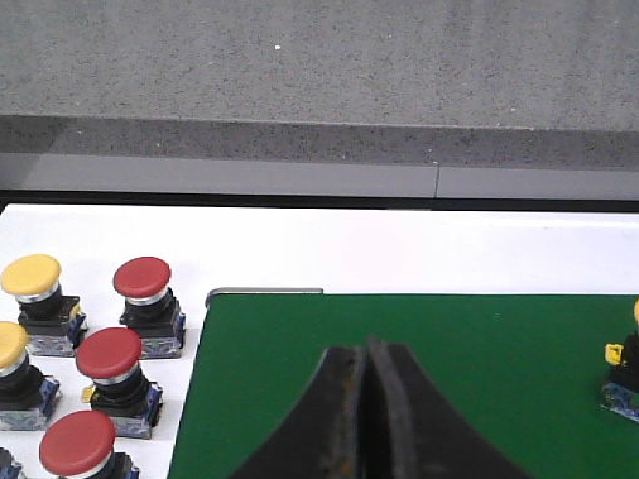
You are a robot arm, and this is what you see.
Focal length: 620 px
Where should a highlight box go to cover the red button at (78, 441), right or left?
Left
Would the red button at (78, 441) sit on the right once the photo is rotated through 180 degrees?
Yes
